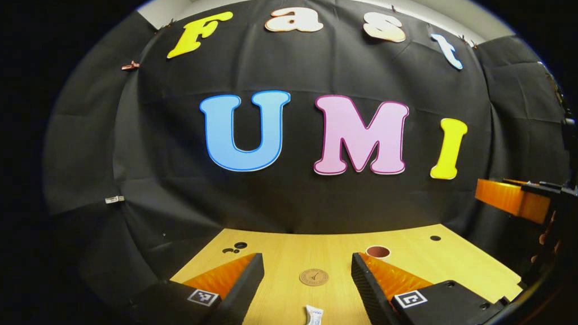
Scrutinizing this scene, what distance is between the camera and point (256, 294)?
34.6cm

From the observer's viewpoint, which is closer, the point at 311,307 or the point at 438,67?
the point at 311,307

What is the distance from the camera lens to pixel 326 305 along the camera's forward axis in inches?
11.76

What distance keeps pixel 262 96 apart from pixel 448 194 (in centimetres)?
93.7

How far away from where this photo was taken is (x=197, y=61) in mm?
585

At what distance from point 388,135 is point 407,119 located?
0.120 m

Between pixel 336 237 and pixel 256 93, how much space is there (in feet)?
2.303

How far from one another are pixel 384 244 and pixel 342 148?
0.456 m

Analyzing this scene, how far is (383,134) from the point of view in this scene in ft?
1.948

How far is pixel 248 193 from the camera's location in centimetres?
67.7

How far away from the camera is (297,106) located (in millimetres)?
605

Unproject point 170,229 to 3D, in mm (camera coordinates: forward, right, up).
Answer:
(636, -549, -320)

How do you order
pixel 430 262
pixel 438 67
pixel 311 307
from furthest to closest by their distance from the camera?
pixel 438 67
pixel 430 262
pixel 311 307

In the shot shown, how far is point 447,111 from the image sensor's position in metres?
0.528

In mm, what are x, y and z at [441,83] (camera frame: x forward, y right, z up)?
(510, 644, 426)

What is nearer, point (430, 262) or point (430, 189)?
point (430, 262)

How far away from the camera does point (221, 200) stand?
691 millimetres

